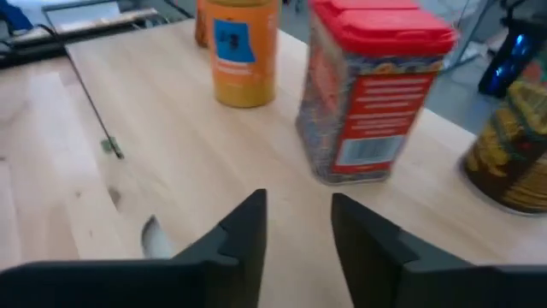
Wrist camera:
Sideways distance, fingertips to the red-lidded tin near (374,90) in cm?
Right 2.9 centimetres
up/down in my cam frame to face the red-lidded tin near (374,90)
Up
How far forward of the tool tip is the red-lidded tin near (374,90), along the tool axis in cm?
1.5 centimetres
